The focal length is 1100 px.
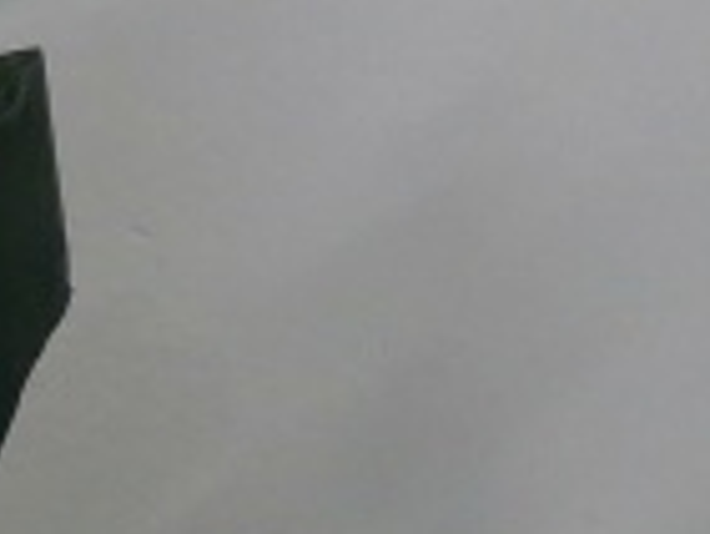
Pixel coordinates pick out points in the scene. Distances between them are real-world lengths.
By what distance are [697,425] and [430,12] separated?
0.089 metres

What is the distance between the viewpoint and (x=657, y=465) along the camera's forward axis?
0.568 ft

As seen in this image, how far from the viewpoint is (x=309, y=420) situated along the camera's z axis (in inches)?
6.74

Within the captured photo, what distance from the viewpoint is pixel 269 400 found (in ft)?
0.564

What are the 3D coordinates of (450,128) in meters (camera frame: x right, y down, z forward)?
(0.017, -0.025, 0.196)

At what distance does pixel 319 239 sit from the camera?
18.4cm

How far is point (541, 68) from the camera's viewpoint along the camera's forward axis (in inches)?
8.00

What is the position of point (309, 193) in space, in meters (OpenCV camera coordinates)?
(-0.008, -0.013, 0.188)

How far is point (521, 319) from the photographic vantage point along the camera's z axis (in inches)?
7.14

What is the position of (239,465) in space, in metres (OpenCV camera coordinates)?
(-0.017, 0.029, 0.167)

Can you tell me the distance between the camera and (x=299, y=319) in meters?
0.178

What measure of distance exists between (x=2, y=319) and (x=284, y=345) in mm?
85

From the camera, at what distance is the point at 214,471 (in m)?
0.167

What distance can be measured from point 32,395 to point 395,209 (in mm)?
66

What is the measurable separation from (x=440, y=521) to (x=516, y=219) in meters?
0.053

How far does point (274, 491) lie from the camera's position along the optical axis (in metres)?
0.166

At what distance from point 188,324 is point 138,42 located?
0.056 metres
